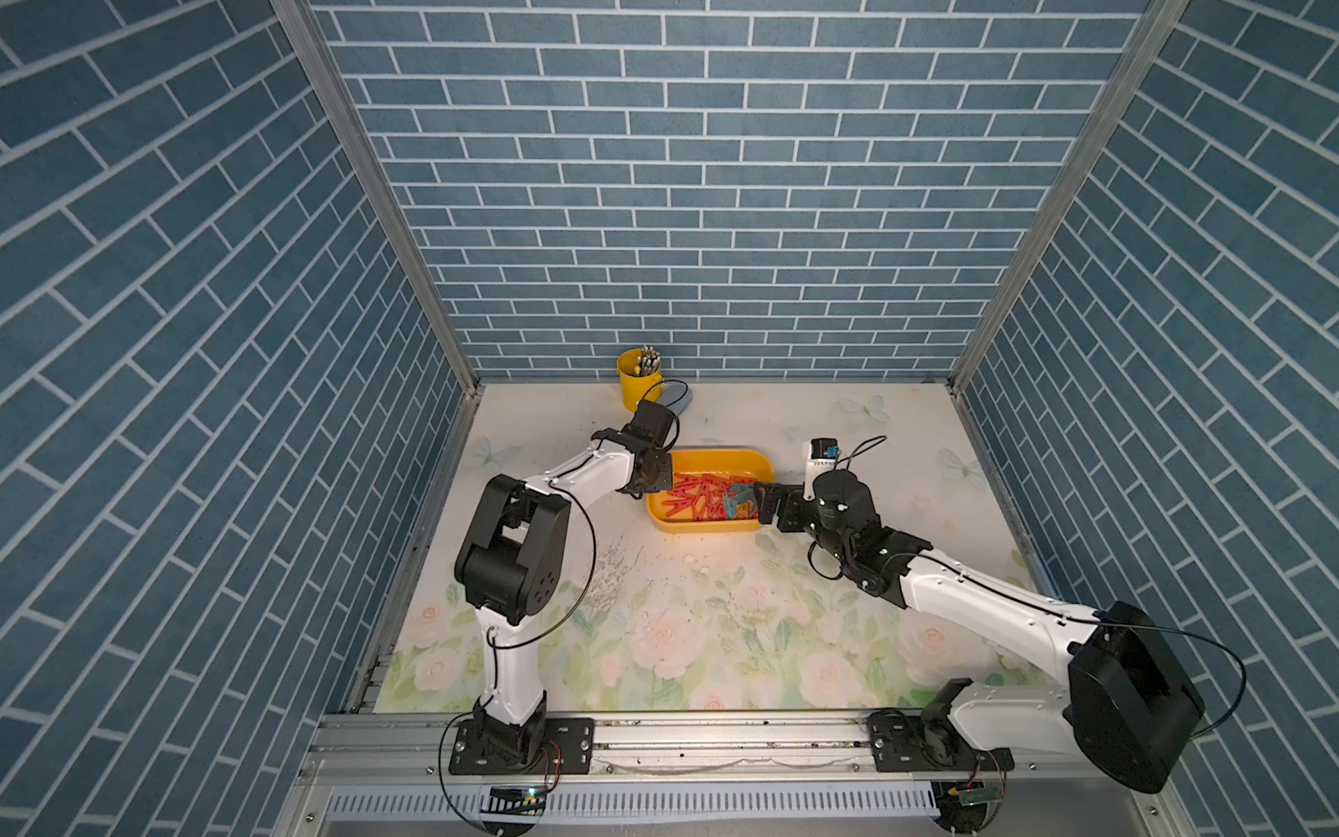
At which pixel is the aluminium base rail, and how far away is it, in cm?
(805, 773), 73.8 cm
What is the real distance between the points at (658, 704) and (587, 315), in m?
0.77
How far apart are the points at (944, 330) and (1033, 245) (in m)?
0.24
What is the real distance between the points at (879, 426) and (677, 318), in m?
0.51
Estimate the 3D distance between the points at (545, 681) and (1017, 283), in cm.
115.9
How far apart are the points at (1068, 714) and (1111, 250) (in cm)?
71.7
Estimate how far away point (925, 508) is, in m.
1.02
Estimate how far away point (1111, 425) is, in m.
0.82
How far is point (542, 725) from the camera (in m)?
0.67
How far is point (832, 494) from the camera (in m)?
0.64
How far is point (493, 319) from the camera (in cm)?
113.4
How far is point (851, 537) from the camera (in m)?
0.64
